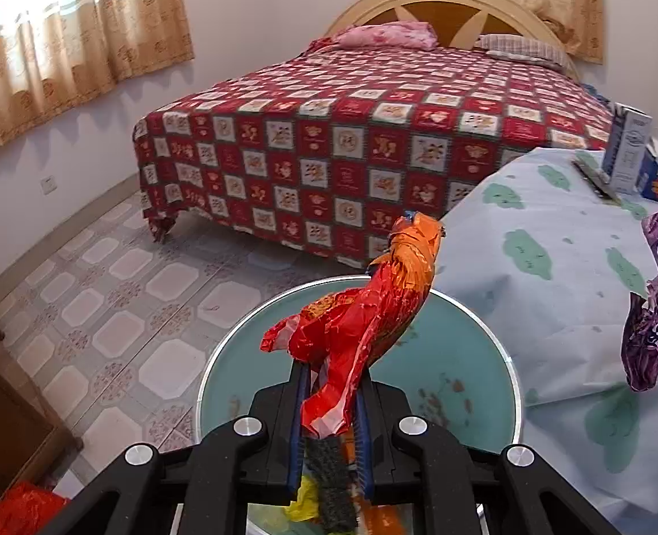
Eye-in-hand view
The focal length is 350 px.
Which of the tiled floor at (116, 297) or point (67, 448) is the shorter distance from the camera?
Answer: point (67, 448)
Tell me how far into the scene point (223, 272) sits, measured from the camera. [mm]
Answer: 1266 millimetres
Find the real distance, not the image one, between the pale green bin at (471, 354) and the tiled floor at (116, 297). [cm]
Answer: 134.6 centimetres
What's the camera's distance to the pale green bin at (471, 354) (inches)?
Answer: 10.1 inches
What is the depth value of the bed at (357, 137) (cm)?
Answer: 77.1 centimetres
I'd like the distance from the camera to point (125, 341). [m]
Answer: 1.034 metres
